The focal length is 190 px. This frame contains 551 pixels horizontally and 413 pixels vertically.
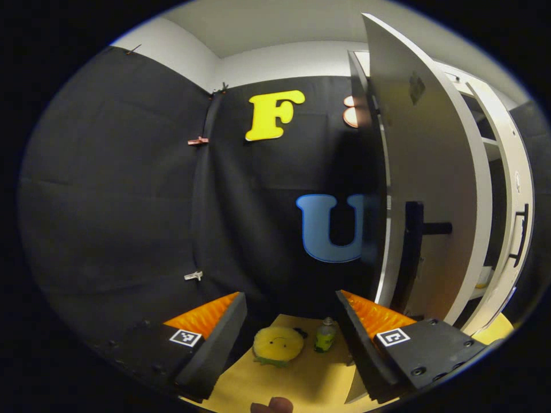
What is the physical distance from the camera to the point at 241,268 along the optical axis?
827 millimetres

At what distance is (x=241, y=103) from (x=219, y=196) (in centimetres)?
58.0

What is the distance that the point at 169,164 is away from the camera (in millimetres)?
678

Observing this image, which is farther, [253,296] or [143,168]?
[253,296]

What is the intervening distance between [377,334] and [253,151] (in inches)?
33.70

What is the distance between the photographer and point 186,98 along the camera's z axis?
69.8 centimetres

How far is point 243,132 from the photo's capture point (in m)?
0.828

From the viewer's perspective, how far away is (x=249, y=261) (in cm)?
82.4

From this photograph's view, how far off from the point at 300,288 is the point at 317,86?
45.91 inches

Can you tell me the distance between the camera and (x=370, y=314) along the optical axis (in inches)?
3.55

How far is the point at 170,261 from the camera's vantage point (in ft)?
2.187

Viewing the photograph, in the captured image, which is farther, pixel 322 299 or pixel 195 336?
pixel 322 299

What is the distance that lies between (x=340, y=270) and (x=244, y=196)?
0.572 metres

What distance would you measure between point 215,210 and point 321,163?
1.767 feet

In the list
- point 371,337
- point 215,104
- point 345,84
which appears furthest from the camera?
point 215,104

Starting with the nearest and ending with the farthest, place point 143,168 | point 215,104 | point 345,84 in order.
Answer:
point 143,168 → point 345,84 → point 215,104

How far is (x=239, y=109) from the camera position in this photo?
0.835 meters

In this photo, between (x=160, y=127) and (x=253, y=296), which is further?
(x=253, y=296)

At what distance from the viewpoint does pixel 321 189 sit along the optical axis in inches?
29.84

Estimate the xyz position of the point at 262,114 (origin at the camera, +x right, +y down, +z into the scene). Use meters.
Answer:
(-0.075, -0.522, 0.810)

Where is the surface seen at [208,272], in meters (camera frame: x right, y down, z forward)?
(-0.333, 0.365, 0.805)

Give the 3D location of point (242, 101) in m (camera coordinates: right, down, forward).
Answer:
(-0.191, -0.648, 0.834)

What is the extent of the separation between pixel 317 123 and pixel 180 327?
2.930ft
